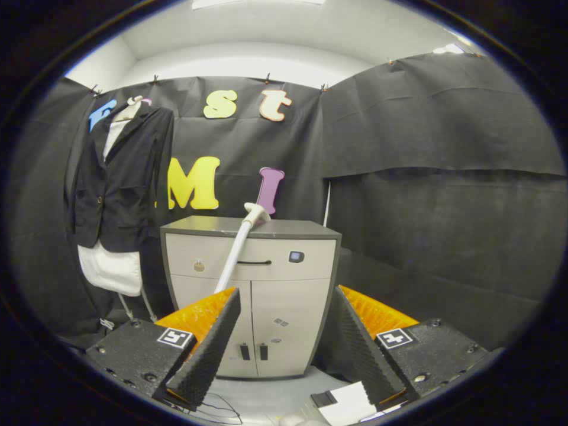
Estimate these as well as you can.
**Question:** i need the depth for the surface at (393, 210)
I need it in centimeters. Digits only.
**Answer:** 63.3

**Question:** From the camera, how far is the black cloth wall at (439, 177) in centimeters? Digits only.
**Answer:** 44.7

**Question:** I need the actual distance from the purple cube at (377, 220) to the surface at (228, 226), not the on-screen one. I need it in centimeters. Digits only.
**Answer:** Not in frame.

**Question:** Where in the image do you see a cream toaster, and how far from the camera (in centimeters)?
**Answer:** Not in this picture.

